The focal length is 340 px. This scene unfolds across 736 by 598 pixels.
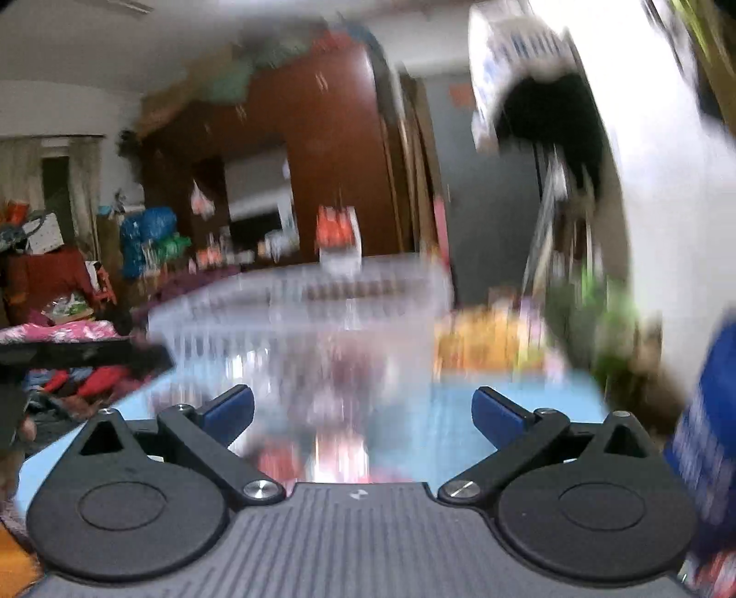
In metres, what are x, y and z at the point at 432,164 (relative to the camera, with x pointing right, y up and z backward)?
(0.540, 1.147, -2.564)

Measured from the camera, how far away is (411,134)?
8.347ft

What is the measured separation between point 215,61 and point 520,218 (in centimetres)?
309.8

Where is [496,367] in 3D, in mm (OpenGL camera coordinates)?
(316, -144, -778)

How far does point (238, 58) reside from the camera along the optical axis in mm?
2357

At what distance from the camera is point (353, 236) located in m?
2.422

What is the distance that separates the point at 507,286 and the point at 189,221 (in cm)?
294.0

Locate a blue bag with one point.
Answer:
(709, 436)

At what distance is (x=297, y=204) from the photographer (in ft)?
8.443

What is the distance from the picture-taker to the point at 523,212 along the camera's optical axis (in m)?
2.370

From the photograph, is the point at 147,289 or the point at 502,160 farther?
the point at 147,289

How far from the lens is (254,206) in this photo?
3.298 m

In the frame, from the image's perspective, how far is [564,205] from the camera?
140.4 cm

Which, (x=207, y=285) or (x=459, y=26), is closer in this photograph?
(x=207, y=285)

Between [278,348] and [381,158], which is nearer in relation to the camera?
[278,348]

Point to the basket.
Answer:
(321, 299)

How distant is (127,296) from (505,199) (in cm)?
360.9

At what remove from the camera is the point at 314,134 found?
2.361m

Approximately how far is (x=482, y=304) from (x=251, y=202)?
245.0cm
